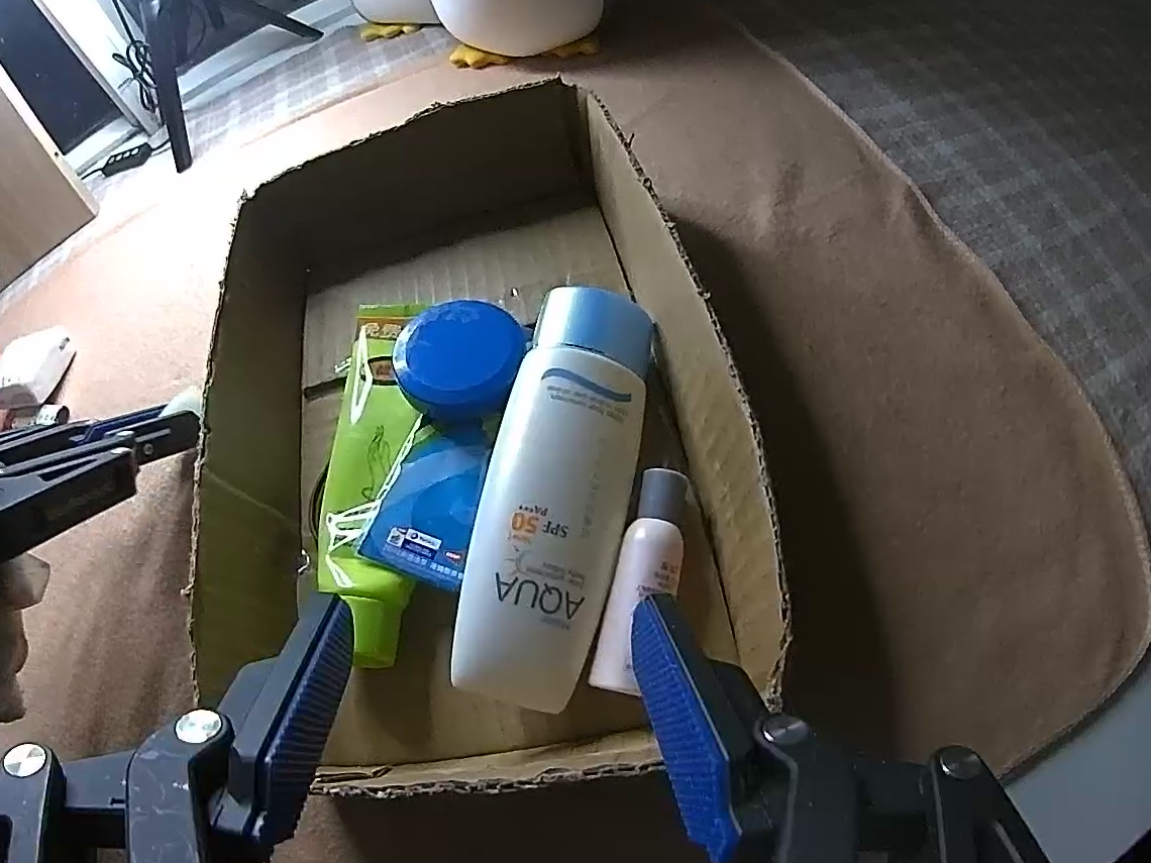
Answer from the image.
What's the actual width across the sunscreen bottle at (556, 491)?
4.5 cm, roughly.
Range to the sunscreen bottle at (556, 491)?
Depth: 18.6 cm.
